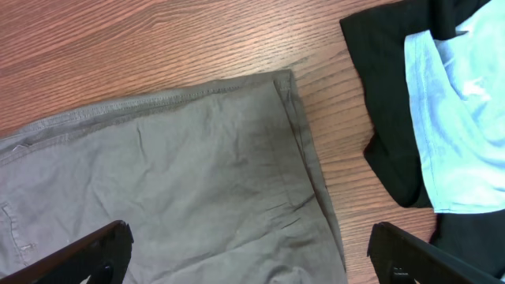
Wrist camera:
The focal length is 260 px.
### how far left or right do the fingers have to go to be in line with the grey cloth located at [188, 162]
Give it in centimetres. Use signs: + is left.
7.9

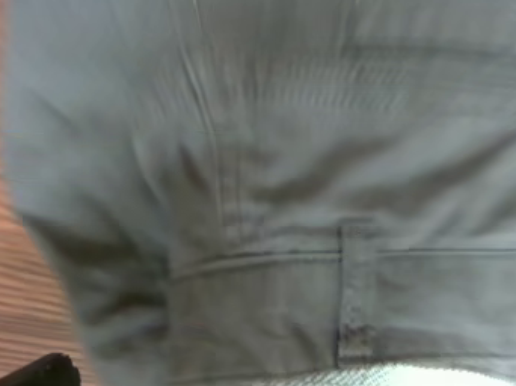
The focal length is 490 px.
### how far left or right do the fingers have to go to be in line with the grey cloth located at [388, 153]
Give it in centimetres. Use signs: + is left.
-2.9

